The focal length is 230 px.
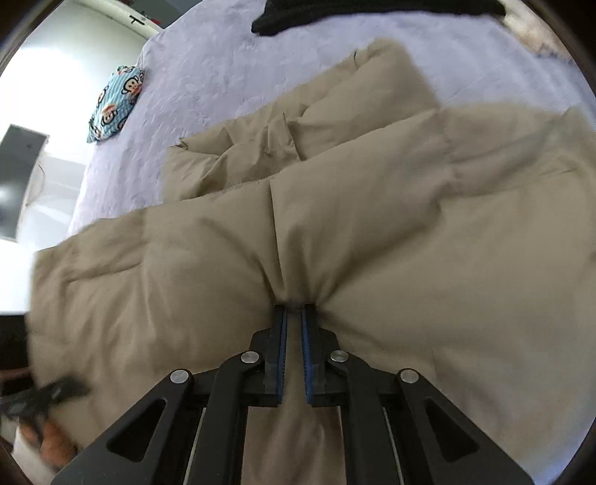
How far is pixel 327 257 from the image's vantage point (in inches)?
4.43

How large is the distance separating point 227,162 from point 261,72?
0.669ft

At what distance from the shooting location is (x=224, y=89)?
278 mm

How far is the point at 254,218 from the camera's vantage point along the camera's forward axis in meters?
0.122

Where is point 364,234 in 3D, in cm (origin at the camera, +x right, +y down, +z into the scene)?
(3.5, -1.0, 10.9)

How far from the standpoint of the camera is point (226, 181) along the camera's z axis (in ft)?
0.572

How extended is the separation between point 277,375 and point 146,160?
16.46 inches

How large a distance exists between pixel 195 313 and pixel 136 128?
0.553m

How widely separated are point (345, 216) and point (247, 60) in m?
0.364

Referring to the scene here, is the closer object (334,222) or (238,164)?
(334,222)

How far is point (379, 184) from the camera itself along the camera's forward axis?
10.7cm

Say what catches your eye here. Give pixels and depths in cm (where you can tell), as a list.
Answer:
- blue cartoon-monkey pillow (116, 105)
- lavender bed cover (224, 75): 29.0 cm
- khaki padded coat (373, 224): 10.8 cm

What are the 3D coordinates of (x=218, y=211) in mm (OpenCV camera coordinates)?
(-43, -25, 127)

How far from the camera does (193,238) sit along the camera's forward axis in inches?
4.74

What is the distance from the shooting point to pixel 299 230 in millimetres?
111

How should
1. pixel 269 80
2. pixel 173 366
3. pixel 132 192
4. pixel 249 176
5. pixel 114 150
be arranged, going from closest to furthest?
1. pixel 173 366
2. pixel 249 176
3. pixel 269 80
4. pixel 132 192
5. pixel 114 150

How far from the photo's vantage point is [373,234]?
4.28 inches

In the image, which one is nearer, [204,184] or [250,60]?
[204,184]
